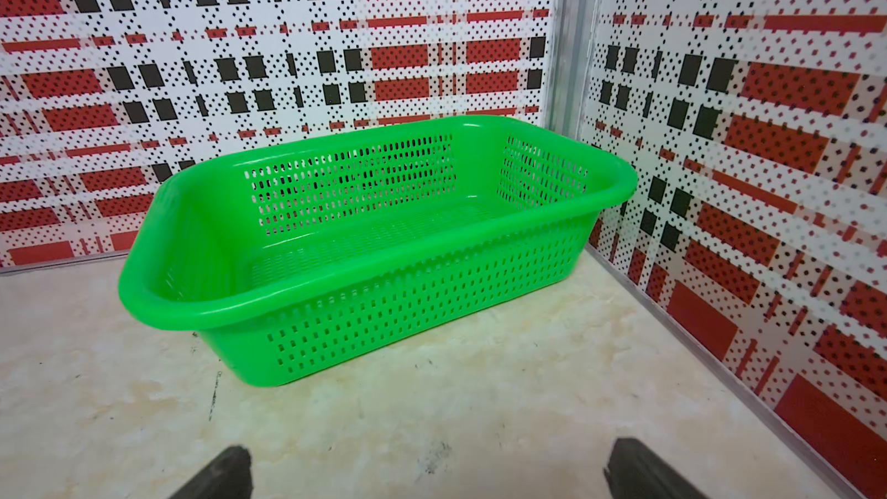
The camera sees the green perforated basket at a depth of 238 mm.
